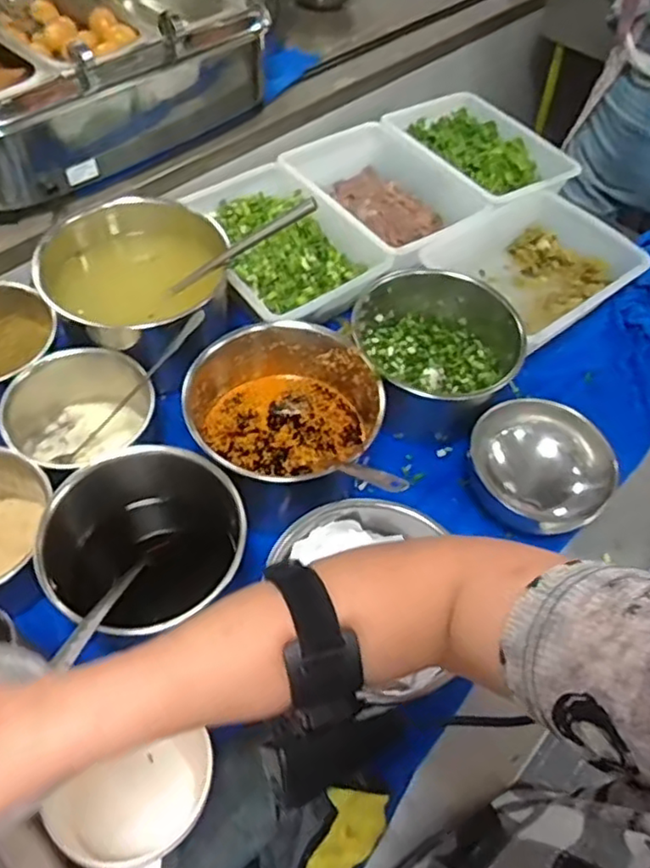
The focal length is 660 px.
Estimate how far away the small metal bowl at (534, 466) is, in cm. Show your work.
Opposite edges: (470, 466), (618, 466)
True span: about 16.4 cm
Apparent span = 618 - 470 = 148 px
Distance from the camera = focal length * true span / apparent span = 660 * 16.4 / 148 = 73.1 cm
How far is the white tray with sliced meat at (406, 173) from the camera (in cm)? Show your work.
Opposite edges: (278, 157), (488, 207)
True span: about 32.0 cm
Apparent span = sqrt((488 - 278)^2 + (207 - 157)^2) = 216 px
Distance from the camera = focal length * true span / apparent span = 660 * 32.0 / 216 = 97.8 cm
